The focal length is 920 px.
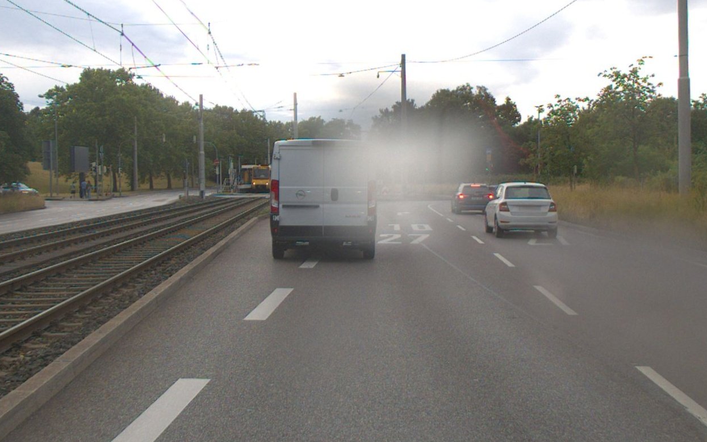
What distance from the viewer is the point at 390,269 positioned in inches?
574

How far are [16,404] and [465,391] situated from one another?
2.95 meters

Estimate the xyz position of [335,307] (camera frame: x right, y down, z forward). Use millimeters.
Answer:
(-202, 930, 10377)

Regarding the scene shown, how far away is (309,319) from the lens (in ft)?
31.1

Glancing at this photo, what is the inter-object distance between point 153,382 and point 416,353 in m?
2.27

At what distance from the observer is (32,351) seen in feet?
23.9

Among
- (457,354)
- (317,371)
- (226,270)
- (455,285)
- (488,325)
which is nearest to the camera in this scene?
(317,371)

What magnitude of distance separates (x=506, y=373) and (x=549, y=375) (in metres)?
0.33

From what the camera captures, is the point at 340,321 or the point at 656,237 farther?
the point at 656,237

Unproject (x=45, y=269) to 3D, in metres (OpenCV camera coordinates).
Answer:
(-5.07, 0.76, 15.05)

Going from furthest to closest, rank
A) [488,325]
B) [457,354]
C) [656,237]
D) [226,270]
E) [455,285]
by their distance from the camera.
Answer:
[656,237] → [226,270] → [455,285] → [488,325] → [457,354]

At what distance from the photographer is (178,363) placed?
7.34 m

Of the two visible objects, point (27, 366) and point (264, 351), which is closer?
point (27, 366)

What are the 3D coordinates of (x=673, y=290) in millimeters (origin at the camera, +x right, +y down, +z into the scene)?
(4265, 870, 12327)

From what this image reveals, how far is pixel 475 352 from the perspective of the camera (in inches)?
309

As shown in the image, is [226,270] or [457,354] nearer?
[457,354]

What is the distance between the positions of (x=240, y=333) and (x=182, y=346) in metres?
0.80

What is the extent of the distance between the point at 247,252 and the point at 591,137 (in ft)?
119

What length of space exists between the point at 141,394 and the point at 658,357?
4.20 metres

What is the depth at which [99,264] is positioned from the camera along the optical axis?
16558mm

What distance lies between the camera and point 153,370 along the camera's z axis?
701 cm

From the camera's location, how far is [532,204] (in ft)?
79.2

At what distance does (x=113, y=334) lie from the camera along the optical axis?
326 inches
